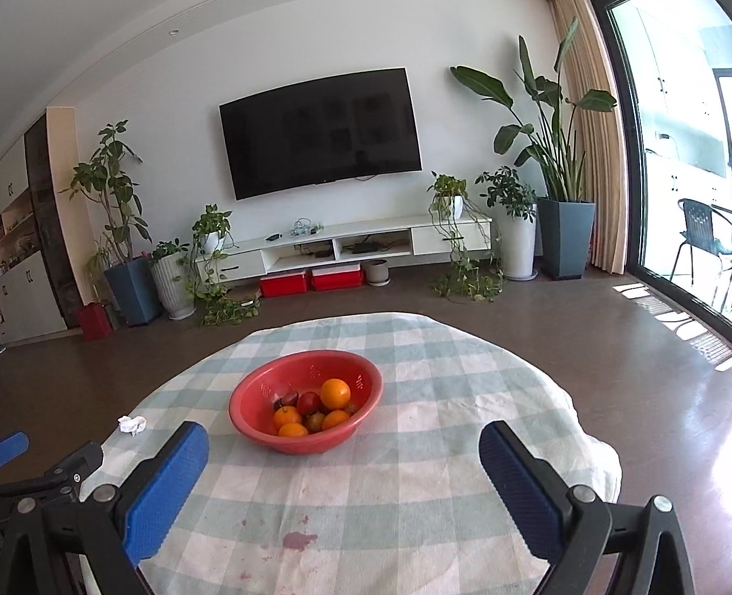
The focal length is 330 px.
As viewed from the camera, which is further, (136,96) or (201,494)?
(136,96)

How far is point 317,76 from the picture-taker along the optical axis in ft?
6.46

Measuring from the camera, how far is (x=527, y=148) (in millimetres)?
1866

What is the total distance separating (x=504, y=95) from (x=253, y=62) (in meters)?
1.80

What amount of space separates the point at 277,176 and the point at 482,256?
5.023ft

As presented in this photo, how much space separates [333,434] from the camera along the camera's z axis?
313 millimetres

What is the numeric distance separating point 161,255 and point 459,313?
207.7 cm

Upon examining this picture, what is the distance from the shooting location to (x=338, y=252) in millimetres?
2189

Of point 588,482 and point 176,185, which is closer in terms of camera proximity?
point 588,482

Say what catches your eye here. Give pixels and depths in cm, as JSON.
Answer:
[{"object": "low white cabinet", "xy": [352, 246], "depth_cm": 233.5}, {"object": "dark television", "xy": [320, 130], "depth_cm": 209.2}]

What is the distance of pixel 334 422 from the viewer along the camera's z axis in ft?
1.20

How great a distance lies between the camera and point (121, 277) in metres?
2.10

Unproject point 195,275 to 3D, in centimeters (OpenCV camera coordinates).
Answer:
(-124.2, -18.2, 218.8)

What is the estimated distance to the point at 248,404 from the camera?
15.72 inches

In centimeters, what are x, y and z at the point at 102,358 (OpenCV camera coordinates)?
(-192.1, 40.0, 182.0)

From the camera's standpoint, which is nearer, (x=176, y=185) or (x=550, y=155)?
(x=550, y=155)

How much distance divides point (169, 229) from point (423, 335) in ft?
8.31

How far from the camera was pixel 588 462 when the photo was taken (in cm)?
27.1
